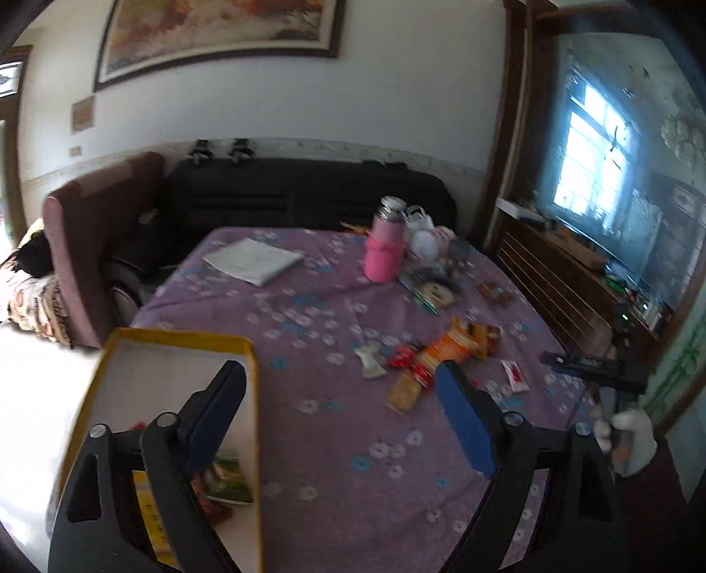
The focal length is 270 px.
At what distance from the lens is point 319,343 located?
425mm

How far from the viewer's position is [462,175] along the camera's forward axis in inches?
66.24

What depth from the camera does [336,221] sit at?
1.491 m

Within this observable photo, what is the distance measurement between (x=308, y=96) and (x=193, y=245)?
1108mm

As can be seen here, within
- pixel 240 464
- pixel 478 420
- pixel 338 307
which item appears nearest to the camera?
pixel 478 420

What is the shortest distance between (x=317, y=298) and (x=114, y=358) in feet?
1.234

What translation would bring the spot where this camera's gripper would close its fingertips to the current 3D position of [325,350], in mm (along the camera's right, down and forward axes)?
(-21, 60, 285)

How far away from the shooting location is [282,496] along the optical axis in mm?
221

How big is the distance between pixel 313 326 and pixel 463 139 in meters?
1.788

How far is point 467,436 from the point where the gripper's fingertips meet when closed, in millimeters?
71

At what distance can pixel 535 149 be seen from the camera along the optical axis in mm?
1105

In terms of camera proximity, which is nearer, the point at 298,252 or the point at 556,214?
the point at 298,252

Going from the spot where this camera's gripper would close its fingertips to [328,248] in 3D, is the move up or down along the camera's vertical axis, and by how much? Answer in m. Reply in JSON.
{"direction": "up", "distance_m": 0.140}

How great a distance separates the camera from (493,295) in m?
0.566

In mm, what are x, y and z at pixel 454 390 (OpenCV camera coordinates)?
(45, 40, 95)

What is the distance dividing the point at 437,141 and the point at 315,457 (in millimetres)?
1868

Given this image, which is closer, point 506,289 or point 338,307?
point 338,307

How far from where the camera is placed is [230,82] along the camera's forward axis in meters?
1.210

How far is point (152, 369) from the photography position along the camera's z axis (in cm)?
30.6

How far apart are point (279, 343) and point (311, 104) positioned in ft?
5.044

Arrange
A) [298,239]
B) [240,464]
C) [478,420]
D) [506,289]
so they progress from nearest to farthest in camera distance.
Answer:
[478,420], [240,464], [506,289], [298,239]

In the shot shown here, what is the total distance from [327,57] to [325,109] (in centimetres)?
36.3

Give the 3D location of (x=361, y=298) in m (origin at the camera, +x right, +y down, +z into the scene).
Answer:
(0.042, 0.018, 0.526)

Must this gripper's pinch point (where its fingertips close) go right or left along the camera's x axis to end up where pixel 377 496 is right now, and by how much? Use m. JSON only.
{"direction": "right", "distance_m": 0.042}

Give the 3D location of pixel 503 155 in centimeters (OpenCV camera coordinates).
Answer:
(103.4, -84.5, 133.6)

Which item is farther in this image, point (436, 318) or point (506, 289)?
point (506, 289)

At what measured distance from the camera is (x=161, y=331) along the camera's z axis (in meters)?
0.343
